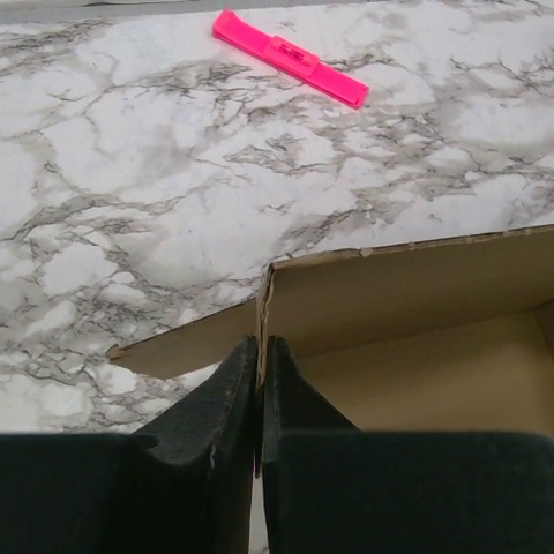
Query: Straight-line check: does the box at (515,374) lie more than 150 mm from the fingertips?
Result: Yes.
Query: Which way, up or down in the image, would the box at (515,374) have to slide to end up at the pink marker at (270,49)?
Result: up
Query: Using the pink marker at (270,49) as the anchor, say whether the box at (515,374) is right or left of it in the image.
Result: right
